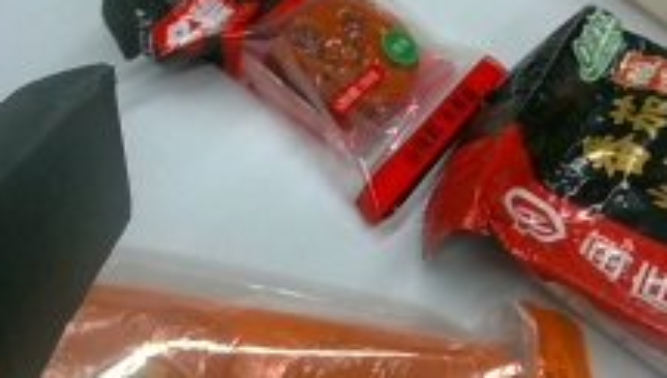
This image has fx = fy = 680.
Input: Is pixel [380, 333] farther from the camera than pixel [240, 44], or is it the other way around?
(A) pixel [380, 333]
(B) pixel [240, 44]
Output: B
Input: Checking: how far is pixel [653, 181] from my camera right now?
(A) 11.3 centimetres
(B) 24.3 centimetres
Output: B
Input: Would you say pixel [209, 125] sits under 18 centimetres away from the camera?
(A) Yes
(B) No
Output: B
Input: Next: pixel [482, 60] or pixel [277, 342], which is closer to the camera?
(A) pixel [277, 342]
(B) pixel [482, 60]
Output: A
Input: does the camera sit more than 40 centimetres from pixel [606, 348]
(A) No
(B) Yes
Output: A
